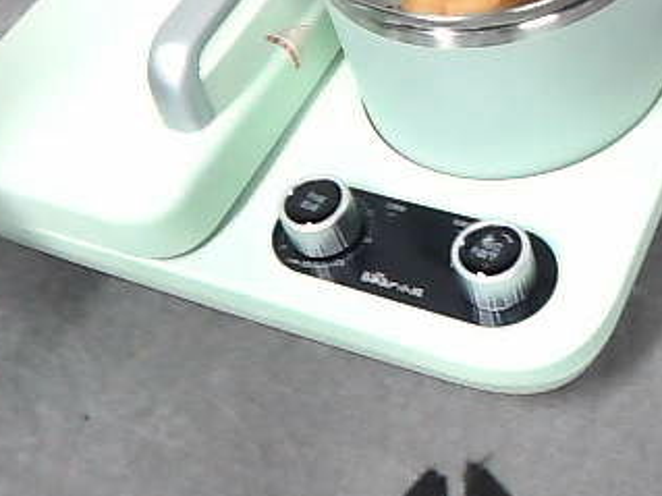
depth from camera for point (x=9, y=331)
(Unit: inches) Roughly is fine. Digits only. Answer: 21
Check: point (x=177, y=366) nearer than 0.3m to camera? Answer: no
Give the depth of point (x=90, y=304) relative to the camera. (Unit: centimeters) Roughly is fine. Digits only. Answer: 52
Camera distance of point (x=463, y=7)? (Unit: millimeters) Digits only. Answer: 388
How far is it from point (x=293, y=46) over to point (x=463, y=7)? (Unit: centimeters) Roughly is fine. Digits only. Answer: 11
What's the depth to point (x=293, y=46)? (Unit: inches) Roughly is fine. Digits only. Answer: 19
